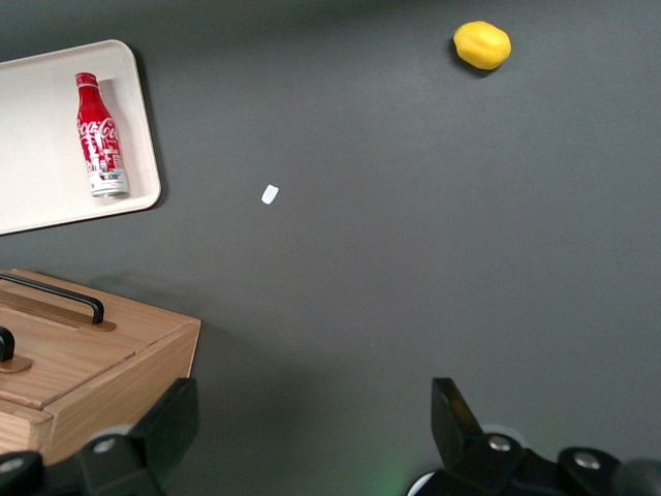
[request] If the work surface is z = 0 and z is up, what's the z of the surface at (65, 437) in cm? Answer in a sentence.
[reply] Its height is 30.5 centimetres.
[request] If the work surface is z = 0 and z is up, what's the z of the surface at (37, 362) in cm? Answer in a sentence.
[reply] It's 26.4 centimetres up.
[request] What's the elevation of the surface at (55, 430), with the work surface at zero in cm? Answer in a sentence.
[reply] Its height is 32.1 centimetres.
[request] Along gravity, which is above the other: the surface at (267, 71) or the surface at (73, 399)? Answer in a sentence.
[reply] It's the surface at (73, 399).
